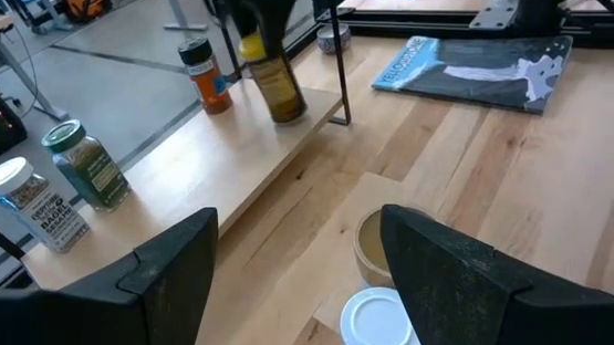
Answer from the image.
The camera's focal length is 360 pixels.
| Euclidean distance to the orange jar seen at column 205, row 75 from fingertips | 42.3 centimeters |
